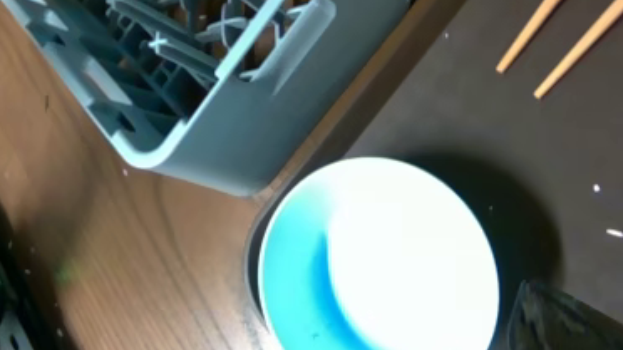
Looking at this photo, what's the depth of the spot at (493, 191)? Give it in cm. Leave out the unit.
30.1

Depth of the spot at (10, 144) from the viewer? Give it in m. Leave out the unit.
0.485

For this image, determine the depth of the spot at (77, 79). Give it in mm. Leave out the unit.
313

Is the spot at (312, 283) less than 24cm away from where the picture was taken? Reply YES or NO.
NO

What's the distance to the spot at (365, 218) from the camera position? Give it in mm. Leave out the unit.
319

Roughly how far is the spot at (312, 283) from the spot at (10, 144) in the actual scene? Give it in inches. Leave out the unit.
13.4

